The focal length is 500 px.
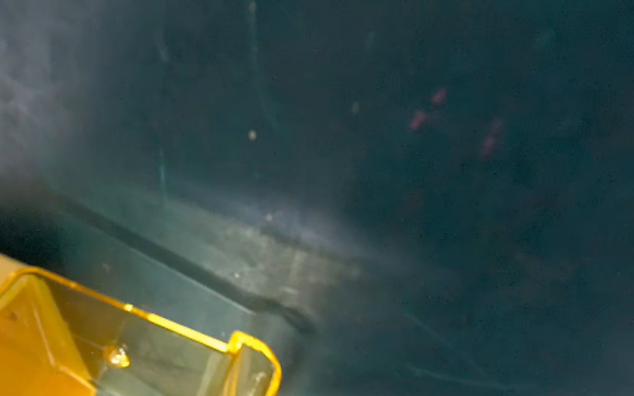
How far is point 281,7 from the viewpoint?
0.231 feet

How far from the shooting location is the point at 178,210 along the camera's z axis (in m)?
0.091

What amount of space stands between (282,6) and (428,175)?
28 millimetres

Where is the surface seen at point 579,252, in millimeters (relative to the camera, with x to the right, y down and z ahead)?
(31, 7, 73)

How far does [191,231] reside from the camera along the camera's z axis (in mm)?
92

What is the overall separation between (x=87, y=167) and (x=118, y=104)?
1.7 cm

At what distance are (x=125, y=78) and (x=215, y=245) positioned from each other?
31 mm

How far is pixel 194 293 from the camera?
3.89 inches

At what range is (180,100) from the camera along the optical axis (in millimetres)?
81

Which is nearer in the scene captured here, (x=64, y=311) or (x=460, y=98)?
(x=460, y=98)

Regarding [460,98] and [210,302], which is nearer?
[460,98]

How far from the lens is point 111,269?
0.105 m

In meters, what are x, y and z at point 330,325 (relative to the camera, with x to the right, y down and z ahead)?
(0.002, 0.021, 0.091)

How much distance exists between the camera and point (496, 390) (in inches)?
3.37

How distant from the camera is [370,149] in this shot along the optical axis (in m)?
0.075

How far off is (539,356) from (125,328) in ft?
0.253

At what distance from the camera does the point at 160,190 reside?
0.295 feet

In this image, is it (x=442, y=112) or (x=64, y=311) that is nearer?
(x=442, y=112)

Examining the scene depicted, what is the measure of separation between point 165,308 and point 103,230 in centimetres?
2.1

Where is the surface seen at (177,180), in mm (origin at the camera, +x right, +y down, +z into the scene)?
(-25, -3, 88)

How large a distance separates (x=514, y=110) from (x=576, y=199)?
1.3cm
